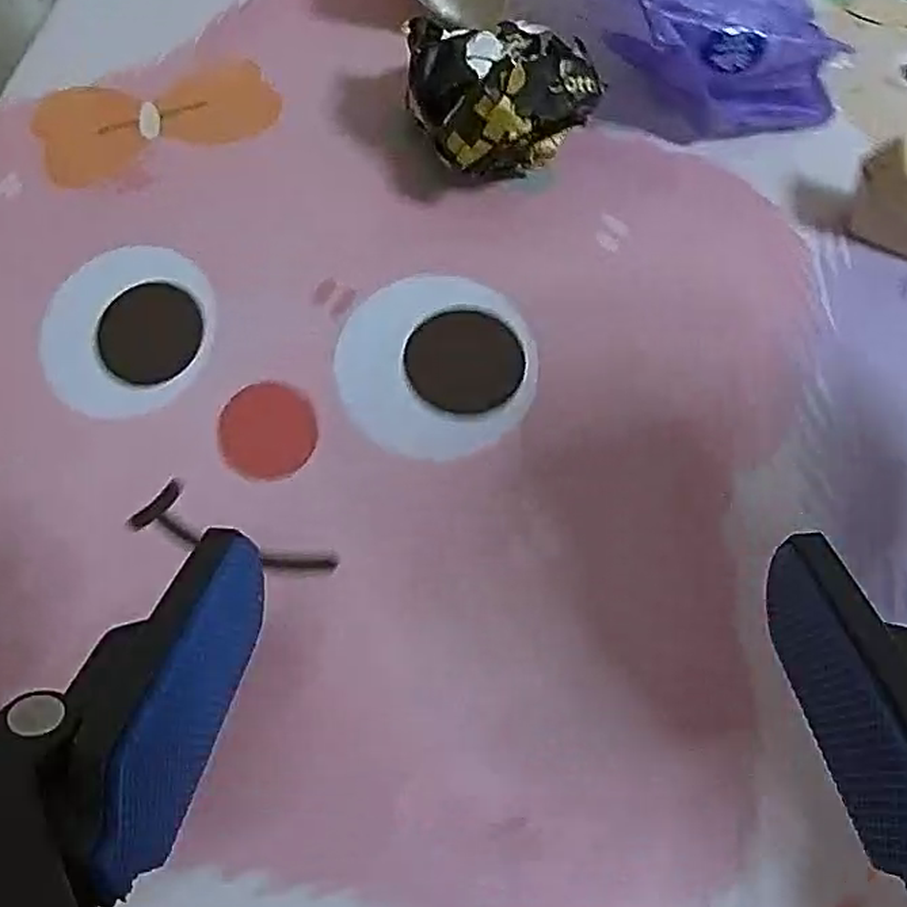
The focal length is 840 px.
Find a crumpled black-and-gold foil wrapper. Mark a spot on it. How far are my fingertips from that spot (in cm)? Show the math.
Where the fingertips would meet: pixel (506, 550), depth: about 13.1 cm
Crumpled black-and-gold foil wrapper: pixel (502, 96), depth: about 28.6 cm
Ahead = object depth - fingertip depth = 28.6 - 13.1 = 15.5 cm
Right of the fingertips: about -0.2 cm
Down from the fingertips: about -11.7 cm
Total distance = sqrt(ahead^2 + right^2 + down^2) = sqrt(15.5^2 + (-0.2)^2 + (-11.7)^2) = 19.4 cm
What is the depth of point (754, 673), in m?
0.242
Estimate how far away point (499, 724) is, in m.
0.228
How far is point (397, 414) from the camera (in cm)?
27.1
